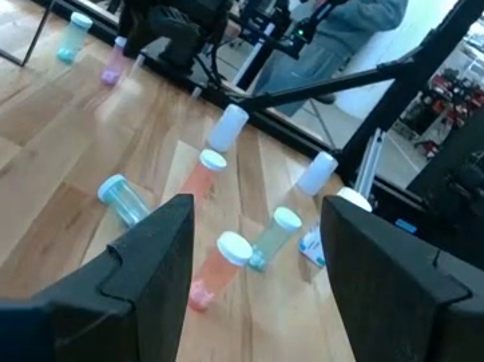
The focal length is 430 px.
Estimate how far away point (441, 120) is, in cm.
428.8
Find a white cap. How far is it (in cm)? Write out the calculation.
Position in the image: (233, 246)
Opposite edges: (221, 235), (248, 261)
Apparent size = sqrt((248 - 221)^2 + (261 - 235)^2) = 37 px
Real size: about 2.7 cm
Depth = focal length * real size / apparent size = 430 * 2.7 / 37 = 31.4 cm
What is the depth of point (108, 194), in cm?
36.6
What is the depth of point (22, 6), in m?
0.644
